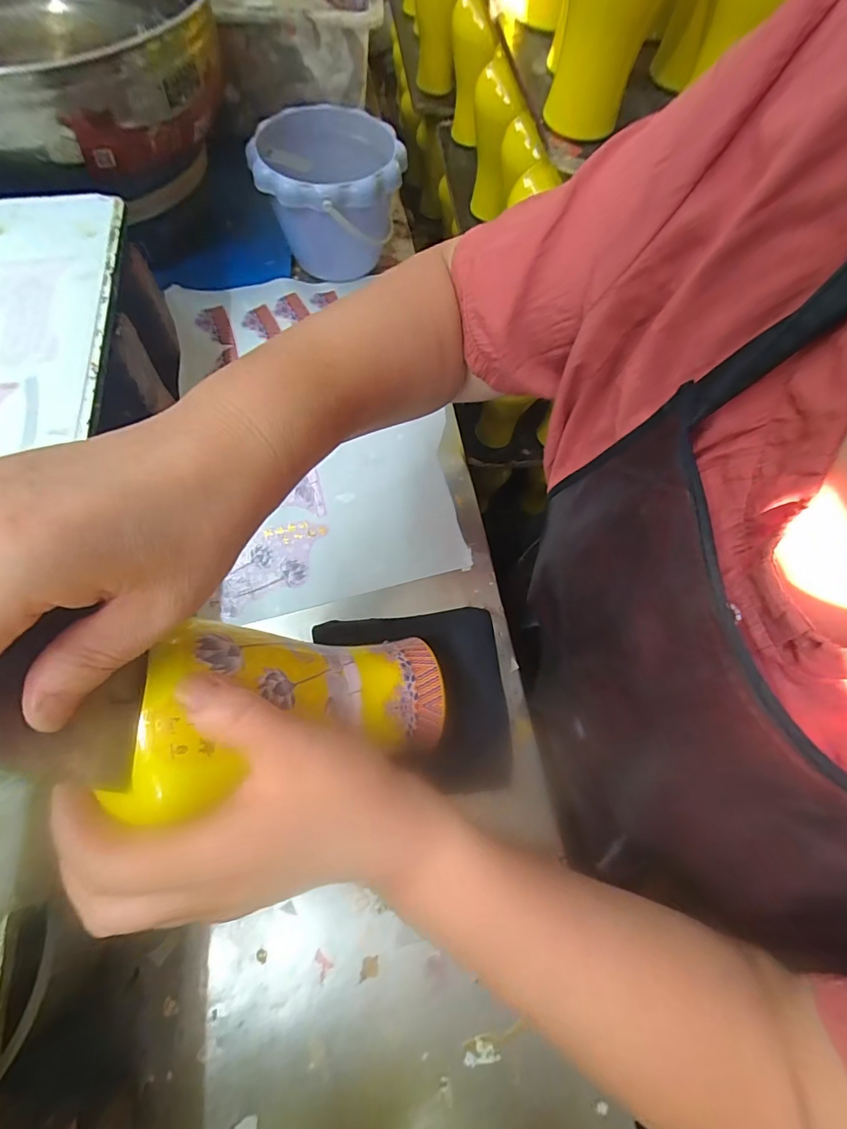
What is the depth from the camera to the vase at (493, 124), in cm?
70.6
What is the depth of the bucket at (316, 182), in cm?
54.0
